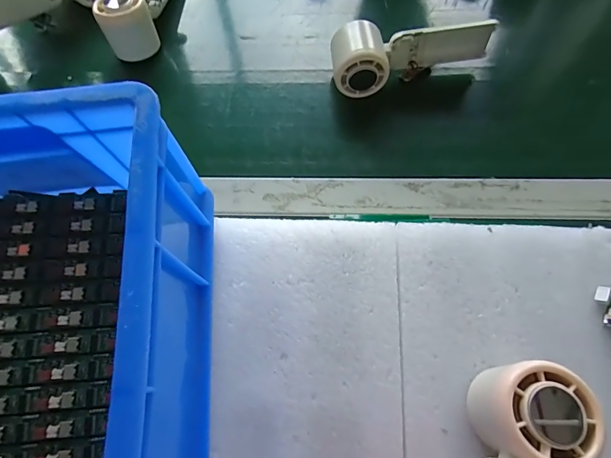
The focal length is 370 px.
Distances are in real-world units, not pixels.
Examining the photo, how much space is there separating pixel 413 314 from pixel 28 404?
0.258 meters

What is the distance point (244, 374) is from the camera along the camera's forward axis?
26.8 centimetres

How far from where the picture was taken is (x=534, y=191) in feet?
1.129

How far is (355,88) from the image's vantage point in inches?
15.25

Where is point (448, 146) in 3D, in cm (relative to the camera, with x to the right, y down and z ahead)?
(14.8, -8.6, 38.0)

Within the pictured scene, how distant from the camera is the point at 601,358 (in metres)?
0.261

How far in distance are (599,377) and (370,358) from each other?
0.524ft

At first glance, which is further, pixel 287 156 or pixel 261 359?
pixel 287 156

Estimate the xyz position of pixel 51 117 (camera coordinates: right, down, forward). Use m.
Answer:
(-0.153, -0.067, 0.221)

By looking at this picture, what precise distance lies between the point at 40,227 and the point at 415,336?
27.7 cm

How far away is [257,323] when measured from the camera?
0.283 metres

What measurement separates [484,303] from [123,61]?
46.2cm

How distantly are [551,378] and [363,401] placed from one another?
11.7cm

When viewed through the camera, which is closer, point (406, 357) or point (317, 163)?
point (406, 357)

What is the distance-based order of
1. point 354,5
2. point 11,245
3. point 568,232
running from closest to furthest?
point 11,245
point 568,232
point 354,5

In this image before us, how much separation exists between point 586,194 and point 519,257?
11.8 centimetres

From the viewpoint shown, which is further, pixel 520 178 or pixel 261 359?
pixel 520 178

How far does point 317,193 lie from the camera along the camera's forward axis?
1.171ft

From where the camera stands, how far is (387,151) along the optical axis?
375 mm

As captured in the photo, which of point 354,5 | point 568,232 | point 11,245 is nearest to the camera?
point 11,245

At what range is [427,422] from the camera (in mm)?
251

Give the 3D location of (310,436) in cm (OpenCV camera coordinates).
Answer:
(0.4, 14.2, 25.1)

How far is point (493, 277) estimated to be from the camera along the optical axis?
0.936ft
